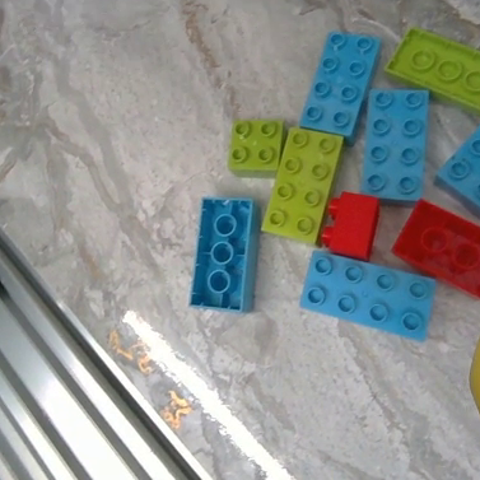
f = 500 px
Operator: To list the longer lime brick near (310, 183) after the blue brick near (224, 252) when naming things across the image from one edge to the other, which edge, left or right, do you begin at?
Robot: left
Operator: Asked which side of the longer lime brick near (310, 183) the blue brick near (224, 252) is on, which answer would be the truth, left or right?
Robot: left
